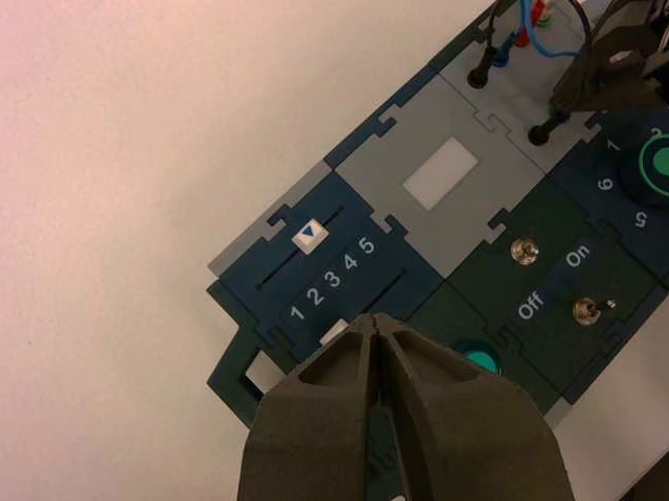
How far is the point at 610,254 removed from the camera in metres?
0.286

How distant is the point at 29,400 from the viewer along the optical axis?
34.8cm

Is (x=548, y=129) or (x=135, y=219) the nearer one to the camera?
(x=548, y=129)

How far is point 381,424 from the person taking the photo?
10.46 inches

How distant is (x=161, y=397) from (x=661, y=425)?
0.395 metres

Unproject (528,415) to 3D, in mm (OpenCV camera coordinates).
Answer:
(33, 28, 75)

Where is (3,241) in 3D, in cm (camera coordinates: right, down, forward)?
(-26.6, -0.7, 36.7)

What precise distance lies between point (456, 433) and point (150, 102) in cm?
39.4

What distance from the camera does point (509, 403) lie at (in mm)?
79

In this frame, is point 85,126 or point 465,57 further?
point 85,126

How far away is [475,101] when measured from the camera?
301mm

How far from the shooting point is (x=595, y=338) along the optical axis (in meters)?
0.277

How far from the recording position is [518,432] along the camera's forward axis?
7.2 centimetres

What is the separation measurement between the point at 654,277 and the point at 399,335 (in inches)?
9.95

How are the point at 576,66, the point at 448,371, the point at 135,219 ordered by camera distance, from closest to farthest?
the point at 448,371 → the point at 576,66 → the point at 135,219

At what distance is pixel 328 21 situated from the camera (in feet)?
1.326

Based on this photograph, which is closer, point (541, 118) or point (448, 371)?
point (448, 371)

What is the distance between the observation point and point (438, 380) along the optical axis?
0.090m

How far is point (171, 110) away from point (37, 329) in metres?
0.207

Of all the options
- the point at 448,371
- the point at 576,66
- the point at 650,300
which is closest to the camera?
the point at 448,371

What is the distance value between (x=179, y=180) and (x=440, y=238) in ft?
0.729

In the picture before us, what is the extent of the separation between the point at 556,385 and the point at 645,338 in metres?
0.151

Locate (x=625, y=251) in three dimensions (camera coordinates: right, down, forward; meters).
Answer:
(0.188, 0.000, 0.286)
